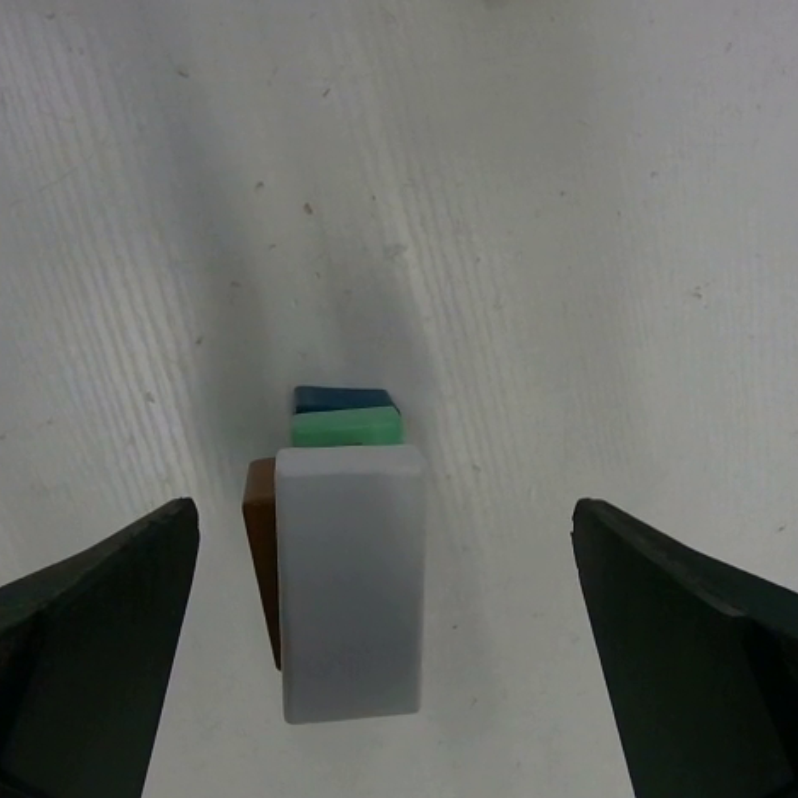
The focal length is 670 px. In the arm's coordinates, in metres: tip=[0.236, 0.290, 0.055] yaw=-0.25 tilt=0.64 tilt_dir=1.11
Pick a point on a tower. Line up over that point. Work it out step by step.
Tower: pixel (349, 579)
Spot straight below the gripper: (390, 499)
Gap right in the image ~ -0.011 m
Gap up in the image ~ -0.010 m
Image right, in the arm's axes = (cos(yaw), sin(yaw)) = (cos(-0.25), sin(-0.25)) = (0.969, -0.247)
Image up, in the arm's axes = (-sin(yaw), cos(yaw)) = (0.247, 0.969)
Move = gap right * image right + gap up * image up = -0.011 * (0.969, -0.247) + (-0.010) * (0.247, 0.969) = (-0.013, -0.007) m
New position = tip + move = (0.236, 0.290) + (-0.013, -0.007) = (0.223, 0.283) m
Distance to move = sqrt((-0.013)**2 + (-0.007)**2) = 0.015 m
Lined up before moving (within 0.02 m)? 0.015 < 0.02, so yes
